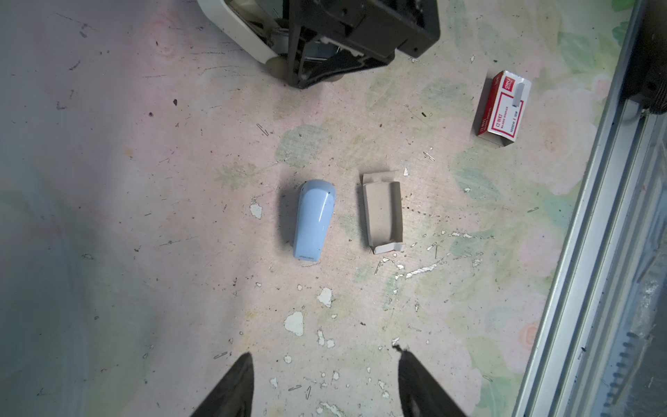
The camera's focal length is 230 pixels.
3D dist the light tray located at column 387, row 247 to the blue stapler located at column 313, row 220 ... 7.2 cm
the blue stapler size along longest axis ... 5.9 cm
the blue stapler/the light tray farther from lens ... The light tray
the blue stapler span across ... 2.5 cm
the loose staples observed depth ... 19.6 cm
